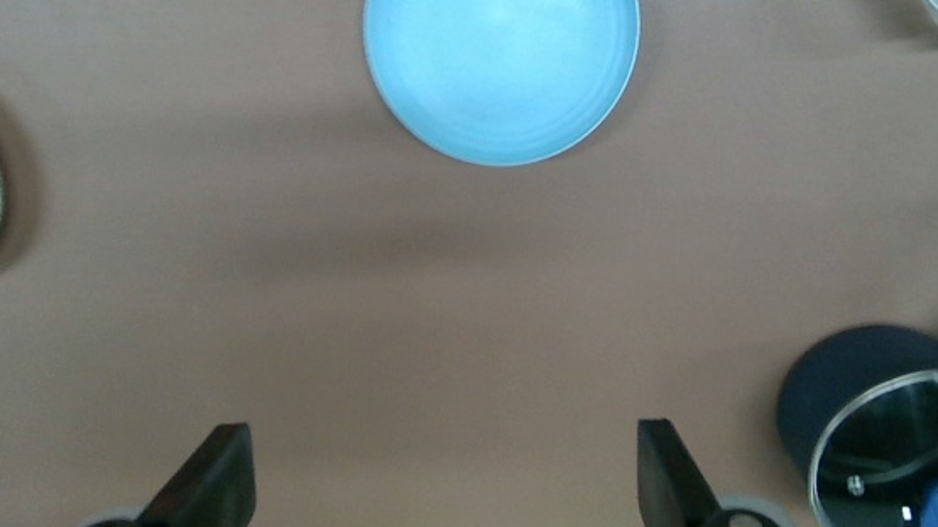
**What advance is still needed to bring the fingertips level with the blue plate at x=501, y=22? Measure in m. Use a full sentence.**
Only counting the approach direction, the blue plate at x=501, y=22 is forward of the fingertip plane by 0.342 m.

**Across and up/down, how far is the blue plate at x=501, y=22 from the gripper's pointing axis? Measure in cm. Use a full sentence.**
To line the gripper up with the blue plate at x=501, y=22 in its own frame, it should move 2.2 cm to the right and 14.7 cm up.

